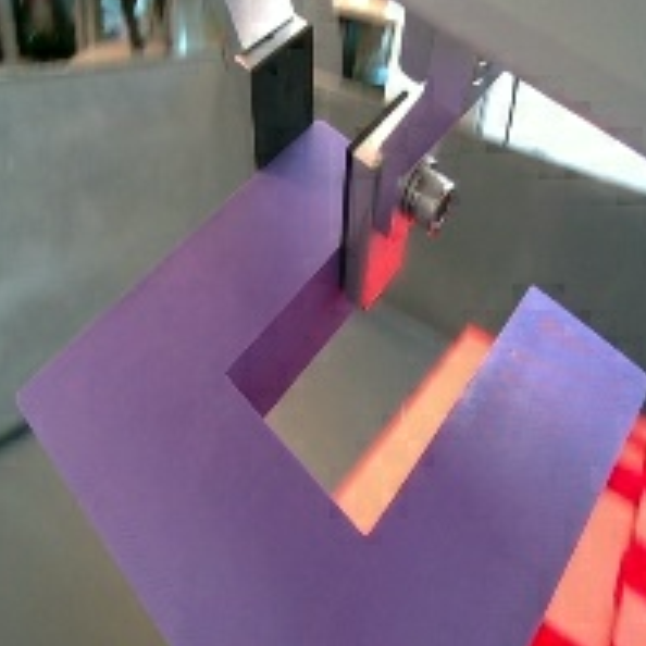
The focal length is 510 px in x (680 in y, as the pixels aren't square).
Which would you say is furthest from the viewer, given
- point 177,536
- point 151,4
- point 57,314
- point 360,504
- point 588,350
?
point 151,4

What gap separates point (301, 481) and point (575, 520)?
5.1 centimetres

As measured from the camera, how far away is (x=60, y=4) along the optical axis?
342.9 centimetres

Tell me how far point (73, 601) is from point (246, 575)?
0.24 meters

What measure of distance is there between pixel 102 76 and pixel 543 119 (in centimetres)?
45.3

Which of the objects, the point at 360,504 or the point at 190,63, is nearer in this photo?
the point at 360,504

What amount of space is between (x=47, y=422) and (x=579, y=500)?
0.10 metres

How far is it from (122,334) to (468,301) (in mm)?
424

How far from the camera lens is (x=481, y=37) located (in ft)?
0.22

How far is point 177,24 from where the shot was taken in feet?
5.98

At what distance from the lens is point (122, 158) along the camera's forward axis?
1.520 ft

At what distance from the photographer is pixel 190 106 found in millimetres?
537

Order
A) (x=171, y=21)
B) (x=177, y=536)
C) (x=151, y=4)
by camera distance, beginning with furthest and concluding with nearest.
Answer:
(x=151, y=4), (x=171, y=21), (x=177, y=536)

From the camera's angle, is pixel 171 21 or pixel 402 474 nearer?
pixel 402 474

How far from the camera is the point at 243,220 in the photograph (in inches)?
5.03

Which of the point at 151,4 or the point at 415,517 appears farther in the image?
the point at 151,4

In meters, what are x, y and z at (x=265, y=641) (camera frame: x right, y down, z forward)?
(-0.010, 0.040, 0.084)

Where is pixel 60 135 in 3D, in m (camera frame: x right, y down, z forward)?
(-0.227, -0.122, 0.427)

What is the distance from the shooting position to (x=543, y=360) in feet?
0.37

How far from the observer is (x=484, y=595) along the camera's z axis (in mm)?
89

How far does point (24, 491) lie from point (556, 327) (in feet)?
1.07

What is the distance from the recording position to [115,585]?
11.06 inches

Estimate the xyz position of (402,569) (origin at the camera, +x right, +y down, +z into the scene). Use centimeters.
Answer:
(1.4, 3.3, 9.0)
